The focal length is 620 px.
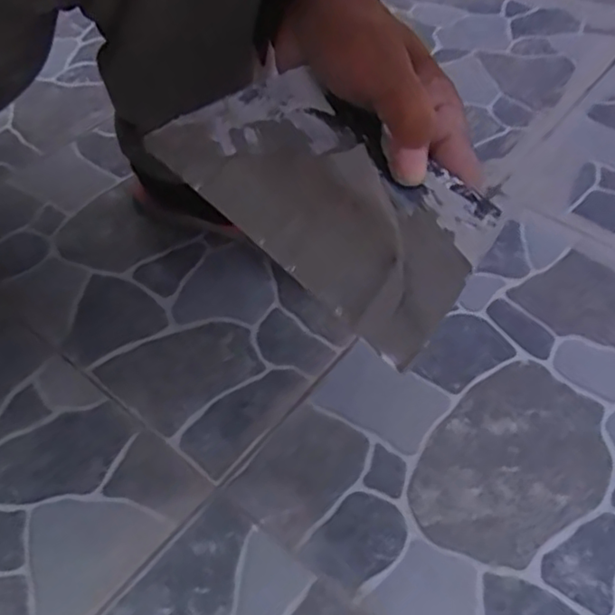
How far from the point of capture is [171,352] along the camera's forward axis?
514mm

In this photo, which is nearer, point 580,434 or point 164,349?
point 580,434

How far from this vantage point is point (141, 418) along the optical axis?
476mm

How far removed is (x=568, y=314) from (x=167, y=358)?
34.3 cm

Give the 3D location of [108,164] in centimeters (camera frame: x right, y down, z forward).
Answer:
(-20.8, -15.0, 64.8)

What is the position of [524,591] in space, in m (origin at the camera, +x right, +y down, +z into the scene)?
(0.140, 0.183, 0.398)

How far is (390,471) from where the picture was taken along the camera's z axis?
1.462ft

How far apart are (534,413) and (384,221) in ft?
0.943

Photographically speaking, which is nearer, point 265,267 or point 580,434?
point 580,434

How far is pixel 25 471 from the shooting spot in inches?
17.73

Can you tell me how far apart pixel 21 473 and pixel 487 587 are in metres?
0.334

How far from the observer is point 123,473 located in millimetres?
449

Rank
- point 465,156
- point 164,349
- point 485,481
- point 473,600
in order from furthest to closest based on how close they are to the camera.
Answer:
point 164,349 > point 485,481 > point 473,600 > point 465,156

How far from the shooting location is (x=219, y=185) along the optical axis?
0.832 feet

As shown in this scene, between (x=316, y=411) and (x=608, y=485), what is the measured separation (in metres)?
0.216

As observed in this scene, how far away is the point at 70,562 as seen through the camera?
413 mm

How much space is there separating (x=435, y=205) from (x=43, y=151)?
0.531m

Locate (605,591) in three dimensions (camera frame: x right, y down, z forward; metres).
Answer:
(0.192, 0.183, 0.398)

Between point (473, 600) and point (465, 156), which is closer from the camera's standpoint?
point (465, 156)

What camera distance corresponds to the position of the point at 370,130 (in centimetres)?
27.7

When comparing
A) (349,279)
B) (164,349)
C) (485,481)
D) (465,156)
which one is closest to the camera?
(349,279)

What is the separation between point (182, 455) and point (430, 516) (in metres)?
0.183

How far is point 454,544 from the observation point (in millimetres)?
416
